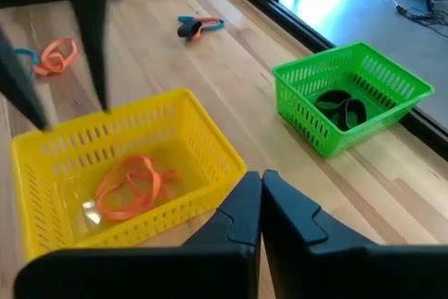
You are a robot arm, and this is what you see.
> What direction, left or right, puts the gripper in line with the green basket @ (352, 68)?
Right.
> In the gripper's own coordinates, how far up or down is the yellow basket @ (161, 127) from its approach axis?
45mm down.
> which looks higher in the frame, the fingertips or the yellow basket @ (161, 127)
The yellow basket @ (161, 127).
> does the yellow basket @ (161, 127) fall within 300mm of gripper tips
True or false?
True.
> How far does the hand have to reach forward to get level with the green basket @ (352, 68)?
311mm.
